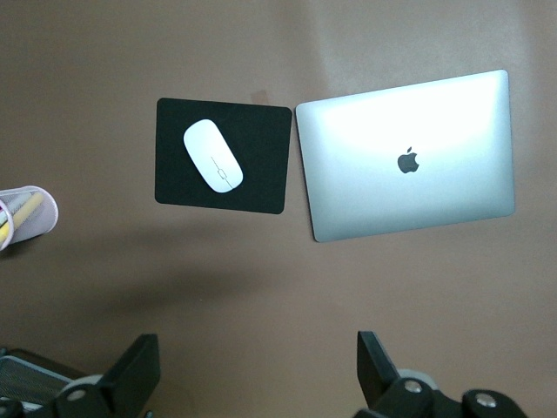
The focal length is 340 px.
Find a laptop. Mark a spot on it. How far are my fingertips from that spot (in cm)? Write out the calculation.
Where the fingertips would meet: pixel (260, 340), depth ≈ 16.4 cm
Laptop: pixel (411, 157), depth ≈ 49.6 cm
Forward = object depth - fingertip depth = 49.6 - 16.4 = 33.2 cm
Right of the fingertips ≈ 20.2 cm
Down from the fingertips ≈ -14.4 cm
Straight-line distance = sqrt(forward^2 + right^2 + down^2) = sqrt(33.2^2 + 20.2^2 + (-14.4)^2) = 41.4 cm
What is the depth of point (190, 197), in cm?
53.1
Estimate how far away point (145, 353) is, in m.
0.136
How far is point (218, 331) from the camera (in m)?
0.568
